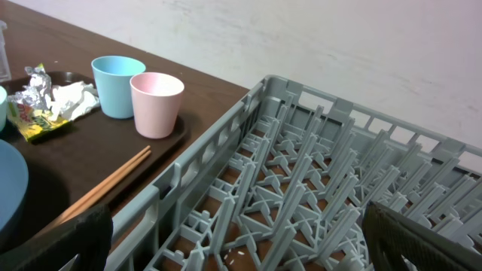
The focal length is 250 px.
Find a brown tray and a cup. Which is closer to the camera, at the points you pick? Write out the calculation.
Brown tray: at (74, 156), depth ≈ 31.5 cm
Cup: at (113, 67), depth ≈ 39.1 cm
Depths: 31.5 < 39.1
Answer: brown tray
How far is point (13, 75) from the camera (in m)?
0.44
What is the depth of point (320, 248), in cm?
26.7
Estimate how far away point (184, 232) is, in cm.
25.5
